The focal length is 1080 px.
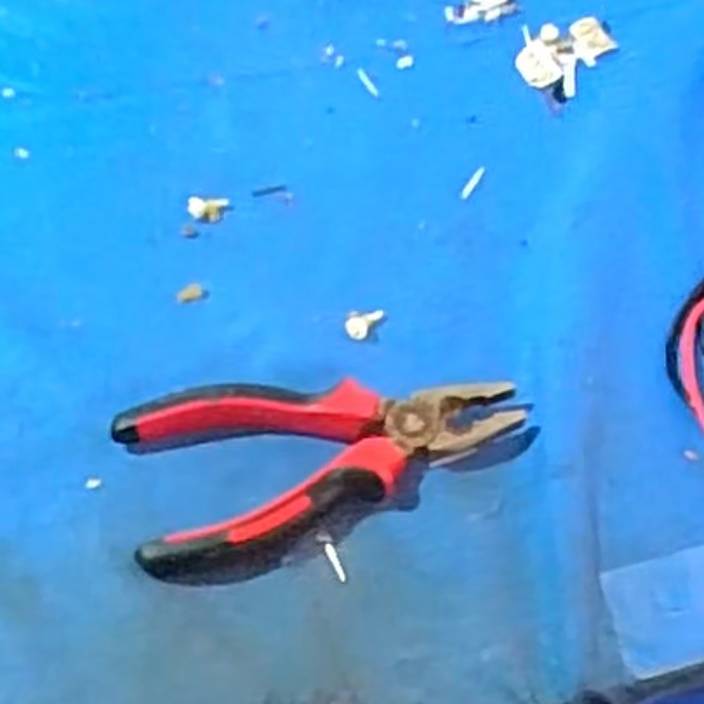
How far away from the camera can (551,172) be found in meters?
0.526

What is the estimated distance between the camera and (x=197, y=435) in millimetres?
435

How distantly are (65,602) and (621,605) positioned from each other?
207 mm

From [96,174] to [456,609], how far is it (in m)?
0.272

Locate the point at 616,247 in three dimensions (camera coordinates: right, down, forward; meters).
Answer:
(0.121, -0.047, 0.498)

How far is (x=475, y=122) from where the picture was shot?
549 millimetres

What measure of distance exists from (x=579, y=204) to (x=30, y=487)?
10.98 inches

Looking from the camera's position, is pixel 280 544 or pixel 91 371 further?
pixel 91 371

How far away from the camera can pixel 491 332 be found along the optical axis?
0.469 meters

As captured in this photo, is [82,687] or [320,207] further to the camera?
[320,207]

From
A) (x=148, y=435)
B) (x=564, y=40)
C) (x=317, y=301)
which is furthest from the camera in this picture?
(x=564, y=40)

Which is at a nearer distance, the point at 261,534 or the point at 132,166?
the point at 261,534

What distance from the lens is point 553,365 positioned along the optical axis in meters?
0.456

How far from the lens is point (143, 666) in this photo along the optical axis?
0.385 meters

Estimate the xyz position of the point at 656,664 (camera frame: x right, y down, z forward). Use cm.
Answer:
(11.0, 11.3, 39.0)

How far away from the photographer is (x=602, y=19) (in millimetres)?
593

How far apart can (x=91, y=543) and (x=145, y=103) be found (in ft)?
0.797

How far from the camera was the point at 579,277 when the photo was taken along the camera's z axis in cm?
48.9

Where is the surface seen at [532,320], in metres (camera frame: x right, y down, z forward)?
(0.079, -0.014, 0.473)

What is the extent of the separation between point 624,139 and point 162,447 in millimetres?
273

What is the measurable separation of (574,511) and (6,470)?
0.225 m

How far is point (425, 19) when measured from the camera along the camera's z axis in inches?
23.30

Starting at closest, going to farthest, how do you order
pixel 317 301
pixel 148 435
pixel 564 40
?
pixel 148 435 → pixel 317 301 → pixel 564 40
